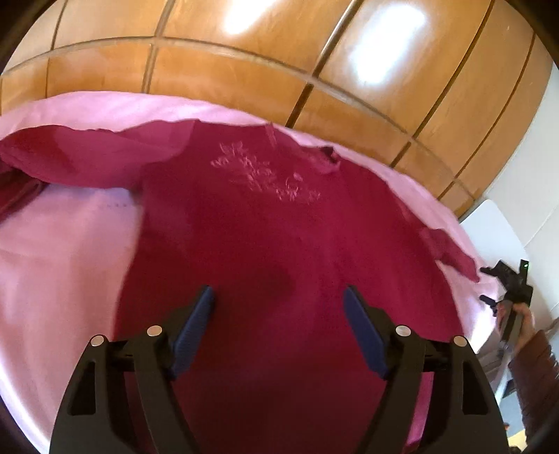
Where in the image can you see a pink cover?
[63,251]

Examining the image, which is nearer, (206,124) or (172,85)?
(206,124)

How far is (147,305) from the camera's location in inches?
4.37

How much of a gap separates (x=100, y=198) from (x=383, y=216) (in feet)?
1.196

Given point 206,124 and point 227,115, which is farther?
point 227,115

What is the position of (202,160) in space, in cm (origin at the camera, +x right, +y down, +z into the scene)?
(-8.5, -7.8, 21.6)

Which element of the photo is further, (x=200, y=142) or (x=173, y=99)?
(x=173, y=99)

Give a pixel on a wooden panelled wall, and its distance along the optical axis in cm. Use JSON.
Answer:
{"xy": [245, 70], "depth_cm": 36.5}

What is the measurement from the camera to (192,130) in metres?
0.244

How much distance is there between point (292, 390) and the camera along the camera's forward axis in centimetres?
11.0

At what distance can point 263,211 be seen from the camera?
20.1 centimetres

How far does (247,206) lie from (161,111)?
0.268m

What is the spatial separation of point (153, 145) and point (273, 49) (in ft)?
1.125

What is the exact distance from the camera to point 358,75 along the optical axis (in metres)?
0.394

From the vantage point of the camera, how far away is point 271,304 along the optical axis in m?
0.144

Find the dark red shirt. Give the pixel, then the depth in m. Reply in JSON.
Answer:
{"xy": [280, 227], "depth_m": 0.195}

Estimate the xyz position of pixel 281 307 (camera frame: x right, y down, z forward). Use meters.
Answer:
(0.000, 0.053, 0.145)

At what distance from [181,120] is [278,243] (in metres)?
0.232

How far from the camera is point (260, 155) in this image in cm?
26.8

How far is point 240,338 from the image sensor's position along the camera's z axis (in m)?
0.122
